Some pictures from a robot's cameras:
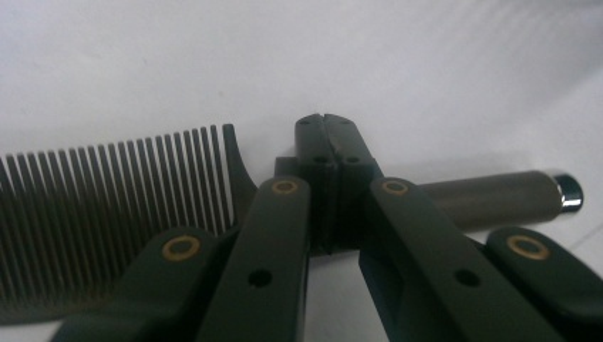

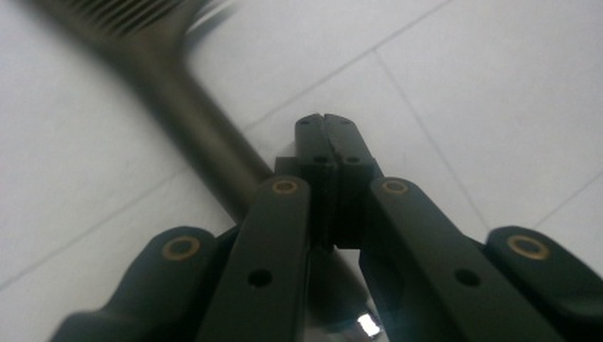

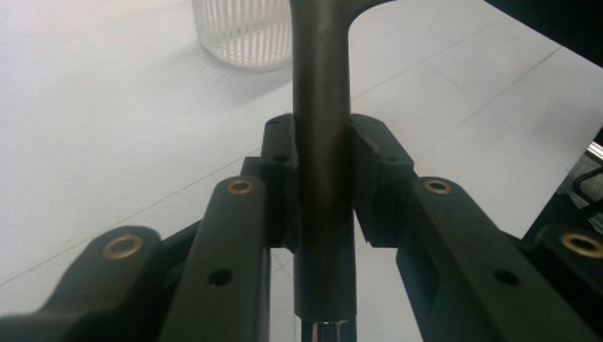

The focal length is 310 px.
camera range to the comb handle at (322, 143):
96 millimeters.
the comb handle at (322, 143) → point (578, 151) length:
393 millimeters.
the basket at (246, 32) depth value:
281 millimeters.
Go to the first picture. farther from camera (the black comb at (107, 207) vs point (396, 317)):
The black comb at (107, 207).
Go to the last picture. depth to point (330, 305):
95 millimeters.
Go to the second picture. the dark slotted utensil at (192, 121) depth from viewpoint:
98 millimeters.
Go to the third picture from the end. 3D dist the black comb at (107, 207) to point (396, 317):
94 millimeters.
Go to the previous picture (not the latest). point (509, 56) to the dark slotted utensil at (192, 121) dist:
123 millimeters.
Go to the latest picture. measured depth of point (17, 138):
235 millimeters.
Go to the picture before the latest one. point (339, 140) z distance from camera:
92 millimeters.
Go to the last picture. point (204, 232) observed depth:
62 millimeters.
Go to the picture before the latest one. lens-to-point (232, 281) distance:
53 millimeters.
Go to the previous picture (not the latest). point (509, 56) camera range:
121 millimeters.
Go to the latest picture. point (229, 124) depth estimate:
279 millimeters.
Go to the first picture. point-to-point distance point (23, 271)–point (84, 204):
27 millimeters.
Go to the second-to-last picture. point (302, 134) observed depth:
94 millimeters.
